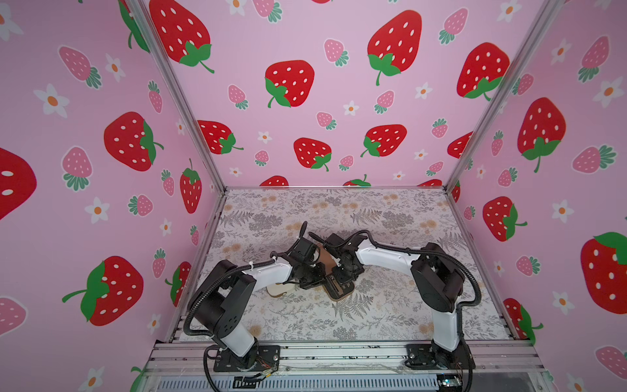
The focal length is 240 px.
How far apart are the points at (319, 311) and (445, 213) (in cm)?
74.4
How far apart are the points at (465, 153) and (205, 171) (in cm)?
121.4
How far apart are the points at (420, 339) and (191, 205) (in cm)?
100.3
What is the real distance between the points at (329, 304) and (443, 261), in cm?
47.0
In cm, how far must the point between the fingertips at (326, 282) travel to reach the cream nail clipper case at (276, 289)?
18.7
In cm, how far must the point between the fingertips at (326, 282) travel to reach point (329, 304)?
7.8
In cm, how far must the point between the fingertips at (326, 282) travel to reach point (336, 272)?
9.0
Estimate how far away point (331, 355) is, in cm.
76.5
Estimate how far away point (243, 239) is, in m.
1.04
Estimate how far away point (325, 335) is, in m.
0.80
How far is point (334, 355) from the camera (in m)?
0.77
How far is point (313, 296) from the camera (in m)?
0.88
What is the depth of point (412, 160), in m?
1.15
